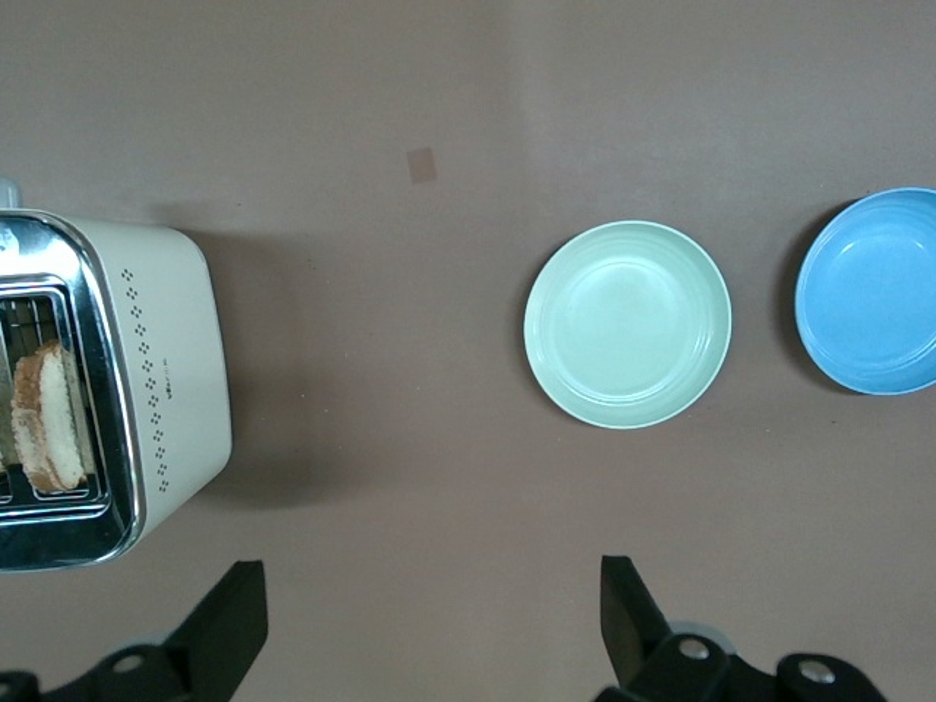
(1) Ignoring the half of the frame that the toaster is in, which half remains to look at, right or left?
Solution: right
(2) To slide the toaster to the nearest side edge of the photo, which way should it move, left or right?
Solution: left
